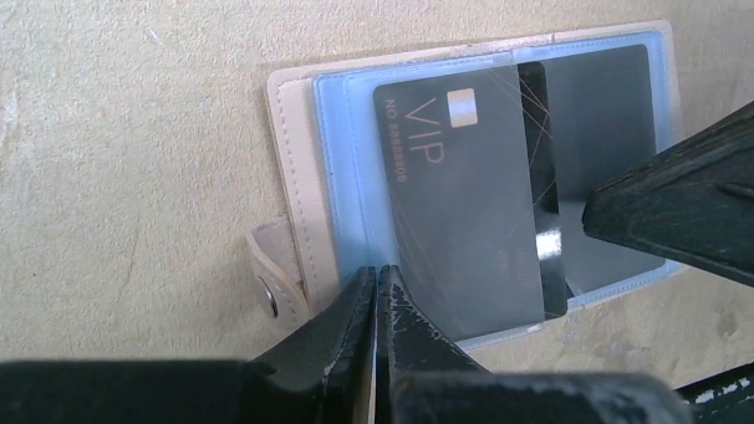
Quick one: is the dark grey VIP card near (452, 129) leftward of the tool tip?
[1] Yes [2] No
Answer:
[2] No
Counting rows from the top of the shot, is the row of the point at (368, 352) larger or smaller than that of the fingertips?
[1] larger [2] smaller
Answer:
[1] larger
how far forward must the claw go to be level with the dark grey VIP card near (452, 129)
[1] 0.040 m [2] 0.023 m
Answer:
[1] 0.040 m
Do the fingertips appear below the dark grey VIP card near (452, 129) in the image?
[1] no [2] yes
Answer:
[2] yes
